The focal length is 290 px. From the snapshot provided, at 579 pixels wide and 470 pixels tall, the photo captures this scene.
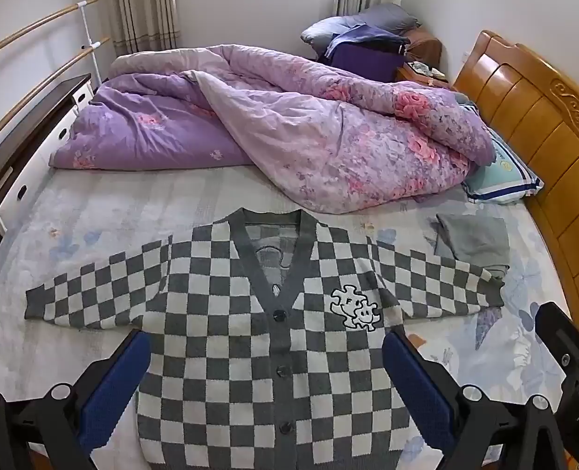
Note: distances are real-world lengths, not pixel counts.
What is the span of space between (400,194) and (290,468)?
0.74 meters

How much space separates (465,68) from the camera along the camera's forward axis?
1.35 m

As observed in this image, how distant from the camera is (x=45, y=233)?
64.7cm

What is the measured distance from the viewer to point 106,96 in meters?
0.94

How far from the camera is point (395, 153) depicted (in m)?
0.79

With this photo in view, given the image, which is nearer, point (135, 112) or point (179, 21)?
point (135, 112)

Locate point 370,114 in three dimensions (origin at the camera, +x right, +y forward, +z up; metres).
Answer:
(0.273, 0.870, 0.399)

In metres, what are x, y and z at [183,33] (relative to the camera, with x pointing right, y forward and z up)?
(-1.040, 2.301, 2.130)

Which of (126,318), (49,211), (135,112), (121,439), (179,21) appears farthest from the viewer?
(179,21)

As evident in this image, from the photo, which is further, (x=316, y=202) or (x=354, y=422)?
(x=316, y=202)

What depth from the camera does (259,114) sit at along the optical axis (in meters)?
0.81

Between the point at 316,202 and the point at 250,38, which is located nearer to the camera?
the point at 316,202

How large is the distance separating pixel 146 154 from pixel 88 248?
1.137ft

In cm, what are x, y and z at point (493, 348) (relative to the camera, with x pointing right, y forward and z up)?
(55.4, 58.1, -28.9)

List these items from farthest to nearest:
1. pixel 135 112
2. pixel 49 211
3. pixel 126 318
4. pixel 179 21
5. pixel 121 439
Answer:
1. pixel 179 21
2. pixel 135 112
3. pixel 49 211
4. pixel 126 318
5. pixel 121 439

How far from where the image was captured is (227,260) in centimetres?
65.4

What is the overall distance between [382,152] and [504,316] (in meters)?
0.61

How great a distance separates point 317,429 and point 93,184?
0.95 m

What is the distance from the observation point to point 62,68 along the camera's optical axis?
1375 millimetres

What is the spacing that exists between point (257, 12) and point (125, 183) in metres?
2.52

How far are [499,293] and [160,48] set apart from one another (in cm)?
330.0

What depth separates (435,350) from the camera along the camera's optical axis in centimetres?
57.5

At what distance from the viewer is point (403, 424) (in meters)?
0.46
